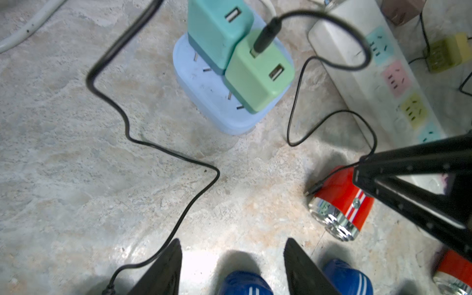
Is the gripper more to the left than the blue shaver near [246, 282] is? (Y/N)

Y

Is the gripper more to the left than the green adapter near [257, 73] is? (Y/N)

Y

How much reach is still needed along the approach axis to get level with the blue shaver near [246, 282] (meters)? Leave out the unit.

0.024

